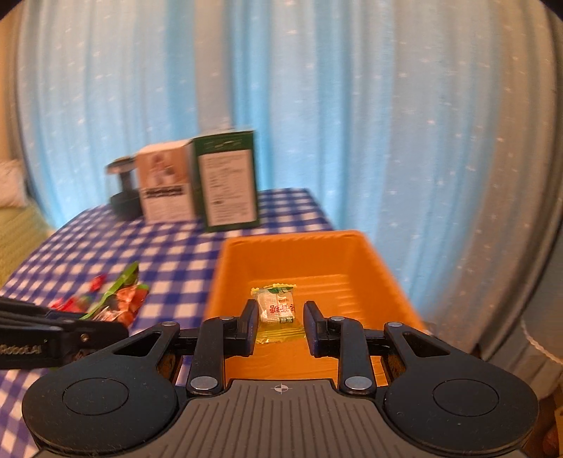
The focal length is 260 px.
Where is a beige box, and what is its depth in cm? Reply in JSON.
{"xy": [163, 164], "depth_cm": 54.3}
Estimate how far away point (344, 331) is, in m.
0.086
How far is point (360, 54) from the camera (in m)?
0.592
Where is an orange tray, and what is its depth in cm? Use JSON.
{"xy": [335, 269], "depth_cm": 40.2}
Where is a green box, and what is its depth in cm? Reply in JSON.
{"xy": [225, 193], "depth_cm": 50.9}
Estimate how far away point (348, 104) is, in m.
0.698
